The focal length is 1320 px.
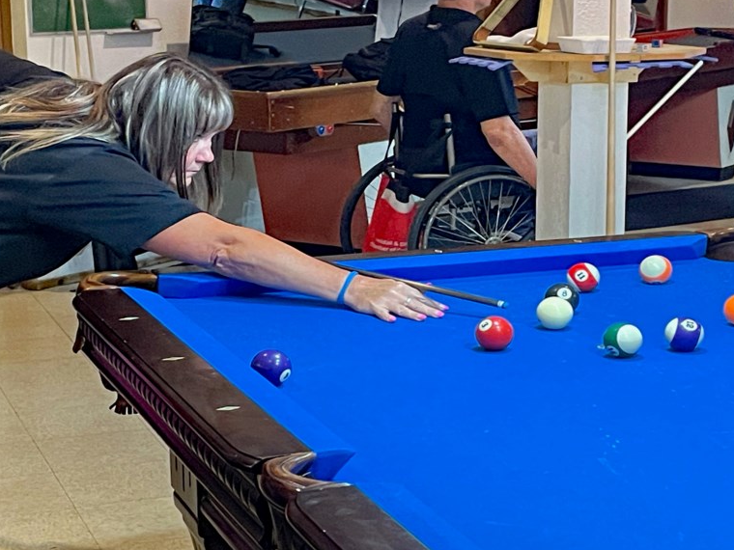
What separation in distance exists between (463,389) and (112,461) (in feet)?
5.94

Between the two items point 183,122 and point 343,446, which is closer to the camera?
point 343,446

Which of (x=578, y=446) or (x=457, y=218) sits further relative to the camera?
(x=457, y=218)

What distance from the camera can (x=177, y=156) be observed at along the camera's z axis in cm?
232

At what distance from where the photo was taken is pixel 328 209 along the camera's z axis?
5.51 meters

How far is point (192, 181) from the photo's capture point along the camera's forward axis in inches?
99.4

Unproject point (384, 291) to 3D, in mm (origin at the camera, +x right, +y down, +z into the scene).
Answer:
(30, 29, 2223)

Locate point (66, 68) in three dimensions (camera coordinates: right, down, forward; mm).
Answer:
(-1183, -814, 5166)

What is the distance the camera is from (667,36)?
22.1 feet

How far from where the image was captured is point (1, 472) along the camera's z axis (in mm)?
3346

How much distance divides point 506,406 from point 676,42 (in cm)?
522

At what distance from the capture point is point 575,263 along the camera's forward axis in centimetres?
258

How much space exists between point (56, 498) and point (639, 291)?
1556 mm

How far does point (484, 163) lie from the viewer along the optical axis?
440cm

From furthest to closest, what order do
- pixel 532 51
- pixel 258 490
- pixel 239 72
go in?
pixel 239 72 > pixel 532 51 > pixel 258 490

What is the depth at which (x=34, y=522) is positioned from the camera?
3043 mm

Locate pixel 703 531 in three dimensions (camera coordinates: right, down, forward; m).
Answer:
(0.34, 0.26, 1.35)

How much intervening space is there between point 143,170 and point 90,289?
22cm

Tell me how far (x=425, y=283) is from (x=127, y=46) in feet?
10.5

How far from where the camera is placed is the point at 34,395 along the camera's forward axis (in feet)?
13.0

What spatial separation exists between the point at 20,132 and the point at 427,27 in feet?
7.85

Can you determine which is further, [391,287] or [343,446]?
[391,287]

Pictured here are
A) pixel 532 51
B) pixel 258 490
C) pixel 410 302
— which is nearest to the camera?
pixel 258 490
